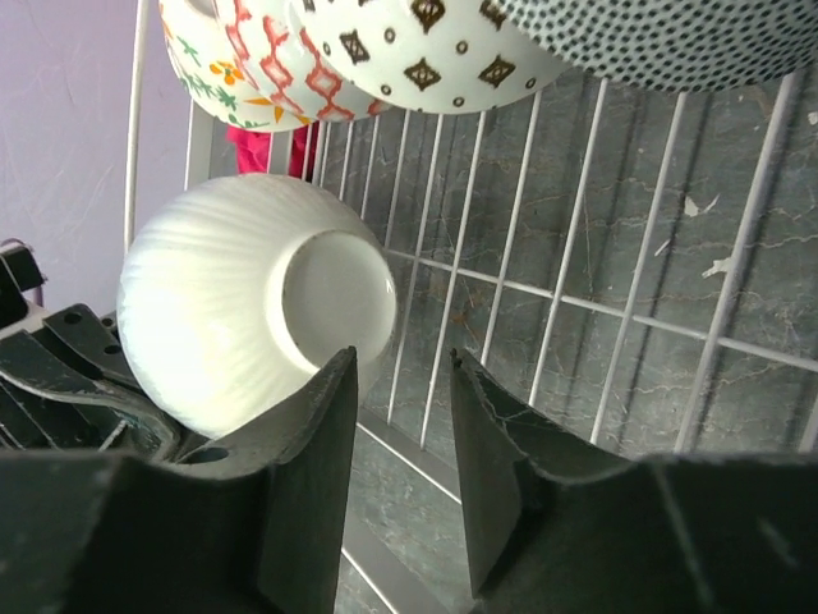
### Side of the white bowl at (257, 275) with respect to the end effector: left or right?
left

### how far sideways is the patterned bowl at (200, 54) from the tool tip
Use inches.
left by 4.0 in

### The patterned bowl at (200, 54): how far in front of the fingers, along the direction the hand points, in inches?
6.8 in

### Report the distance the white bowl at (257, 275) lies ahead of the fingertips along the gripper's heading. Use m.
0.039 m

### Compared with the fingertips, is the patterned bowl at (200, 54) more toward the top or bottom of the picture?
top

